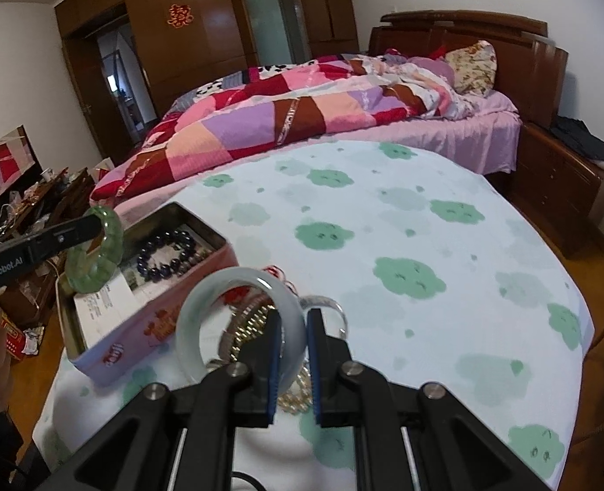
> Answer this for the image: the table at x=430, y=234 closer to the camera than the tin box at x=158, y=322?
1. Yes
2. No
2. No
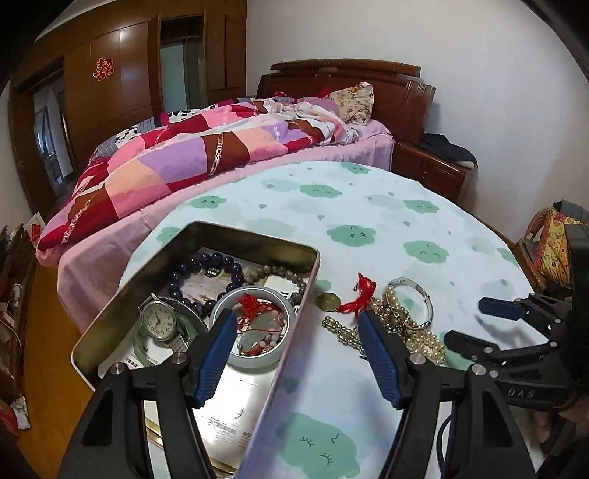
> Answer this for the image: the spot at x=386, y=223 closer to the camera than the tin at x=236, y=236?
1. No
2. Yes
1. No
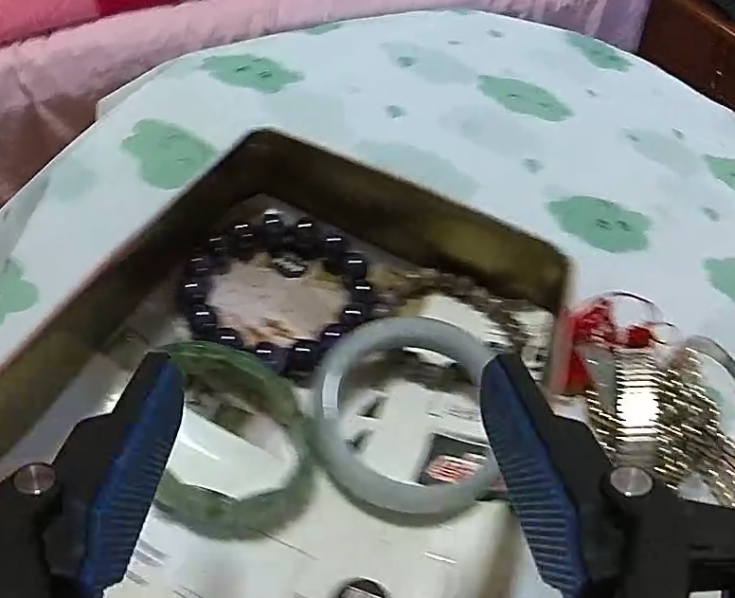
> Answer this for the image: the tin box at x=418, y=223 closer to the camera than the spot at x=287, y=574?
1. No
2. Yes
1. No
